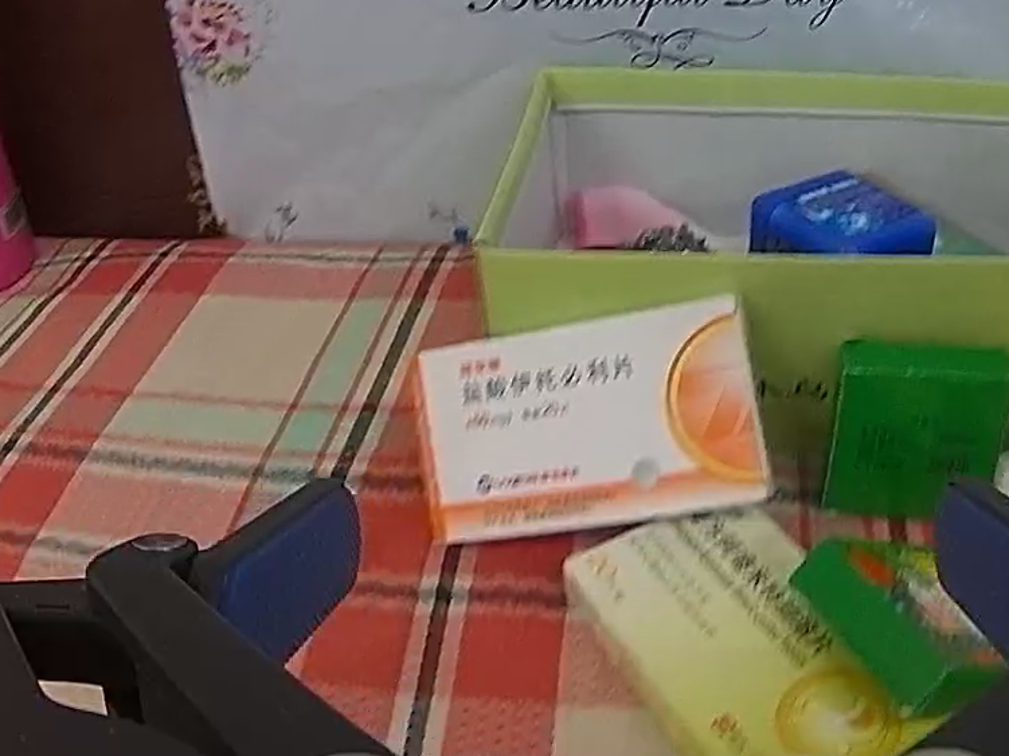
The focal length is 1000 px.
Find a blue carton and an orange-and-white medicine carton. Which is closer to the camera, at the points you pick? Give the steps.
Blue carton: at (841, 214), depth ≈ 37.6 cm
Orange-and-white medicine carton: at (590, 419), depth ≈ 31.4 cm
Depths: 31.4 < 37.6
Closer: orange-and-white medicine carton
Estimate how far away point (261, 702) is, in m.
0.07
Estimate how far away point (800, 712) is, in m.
0.25
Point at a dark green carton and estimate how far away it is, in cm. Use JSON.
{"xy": [915, 429], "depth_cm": 32.2}
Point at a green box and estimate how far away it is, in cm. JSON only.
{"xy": [929, 298], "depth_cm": 32.3}
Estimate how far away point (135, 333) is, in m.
0.43
